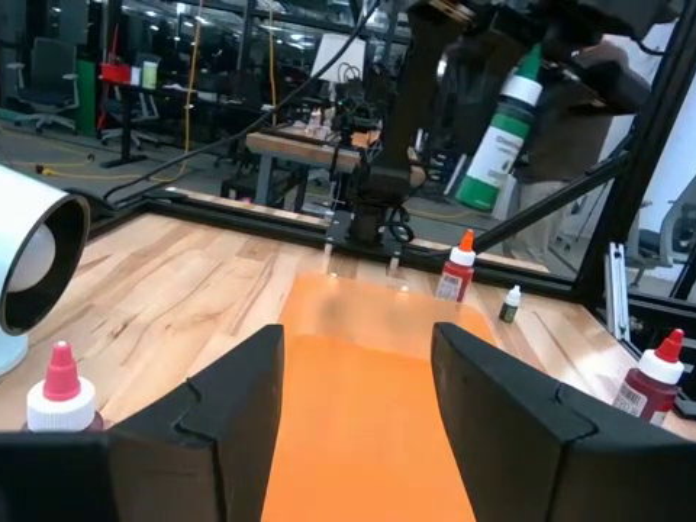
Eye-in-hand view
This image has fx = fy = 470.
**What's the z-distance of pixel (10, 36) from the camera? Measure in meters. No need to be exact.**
About 3.63 m

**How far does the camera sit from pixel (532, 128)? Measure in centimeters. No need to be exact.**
About 35 cm

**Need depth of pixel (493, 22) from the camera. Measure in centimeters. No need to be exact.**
About 31 cm

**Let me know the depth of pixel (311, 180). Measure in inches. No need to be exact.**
About 111 in

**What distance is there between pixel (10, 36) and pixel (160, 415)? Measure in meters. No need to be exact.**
About 4.85 m

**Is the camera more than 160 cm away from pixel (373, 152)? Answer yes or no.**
No

